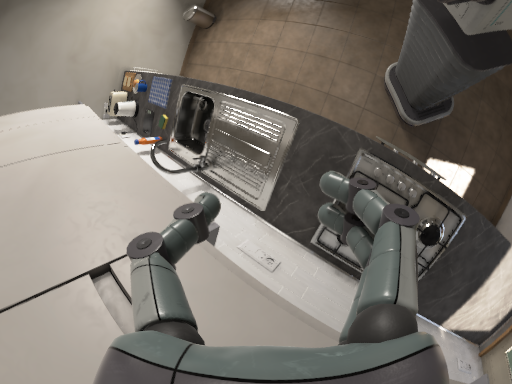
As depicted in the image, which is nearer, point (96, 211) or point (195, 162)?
point (96, 211)

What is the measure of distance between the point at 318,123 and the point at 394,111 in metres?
1.03

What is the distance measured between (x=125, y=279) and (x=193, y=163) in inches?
43.02

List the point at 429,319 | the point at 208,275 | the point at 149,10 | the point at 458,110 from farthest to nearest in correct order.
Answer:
the point at 149,10 → the point at 458,110 → the point at 429,319 → the point at 208,275

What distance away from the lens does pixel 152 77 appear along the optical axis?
51.50 inches

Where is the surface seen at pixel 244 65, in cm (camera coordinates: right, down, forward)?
(-12.4, -136.4, 181.1)

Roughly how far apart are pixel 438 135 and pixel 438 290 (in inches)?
46.94

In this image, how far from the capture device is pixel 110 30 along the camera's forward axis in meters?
1.15

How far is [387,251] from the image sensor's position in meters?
0.05

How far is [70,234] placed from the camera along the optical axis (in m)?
0.20

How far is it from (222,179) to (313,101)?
110.6 centimetres

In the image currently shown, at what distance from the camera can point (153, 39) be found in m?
1.63

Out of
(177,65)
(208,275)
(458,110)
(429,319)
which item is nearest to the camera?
(208,275)

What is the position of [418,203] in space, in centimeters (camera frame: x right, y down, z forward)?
(64.4, 4.6, 59.0)

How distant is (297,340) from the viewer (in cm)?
19.8

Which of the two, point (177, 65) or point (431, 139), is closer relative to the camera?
point (431, 139)

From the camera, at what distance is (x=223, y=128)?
1036 mm

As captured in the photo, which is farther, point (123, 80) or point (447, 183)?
point (123, 80)

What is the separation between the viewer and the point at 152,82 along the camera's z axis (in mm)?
1307

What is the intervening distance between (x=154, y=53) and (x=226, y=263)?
2.63 m

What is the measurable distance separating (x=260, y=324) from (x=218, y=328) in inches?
2.14

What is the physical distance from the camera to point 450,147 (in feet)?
3.27

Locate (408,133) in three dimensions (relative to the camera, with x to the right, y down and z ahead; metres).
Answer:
(1.224, -0.469, 1.193)
